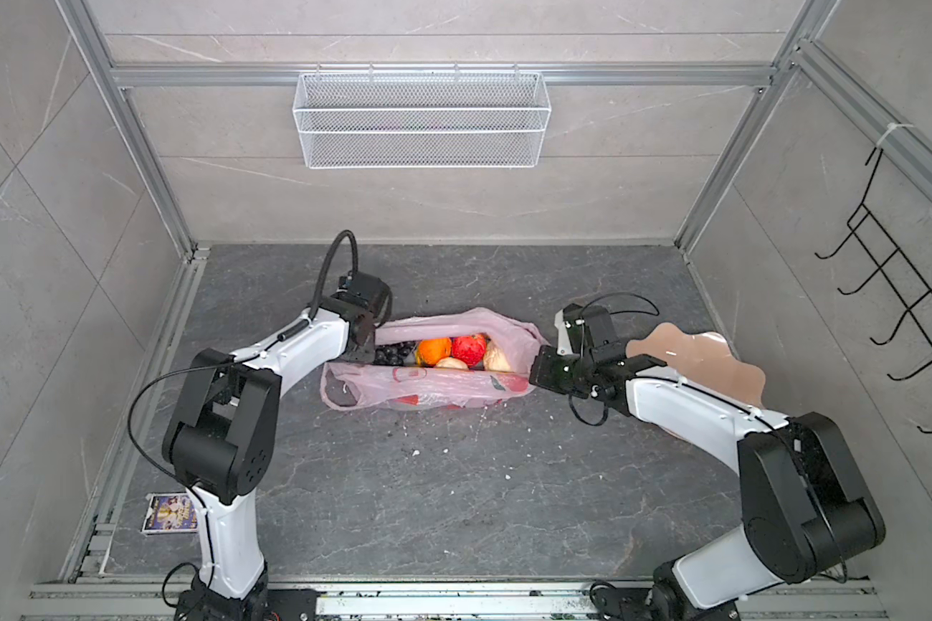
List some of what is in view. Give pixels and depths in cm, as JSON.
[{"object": "pink scalloped plate", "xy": [707, 357], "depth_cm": 99.4}, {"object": "black wire hook rack", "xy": [897, 271], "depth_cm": 73.9}, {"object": "white wire mesh basket", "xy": [330, 134], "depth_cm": 100.7}]
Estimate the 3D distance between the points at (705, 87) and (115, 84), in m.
1.077
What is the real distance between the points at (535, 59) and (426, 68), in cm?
19.8
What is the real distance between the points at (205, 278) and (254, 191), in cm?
22.5
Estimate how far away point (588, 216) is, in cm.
121.8
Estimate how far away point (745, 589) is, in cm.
54.9
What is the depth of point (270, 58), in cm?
92.5
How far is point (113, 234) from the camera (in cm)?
99.9
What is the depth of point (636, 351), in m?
0.988
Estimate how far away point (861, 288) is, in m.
0.783
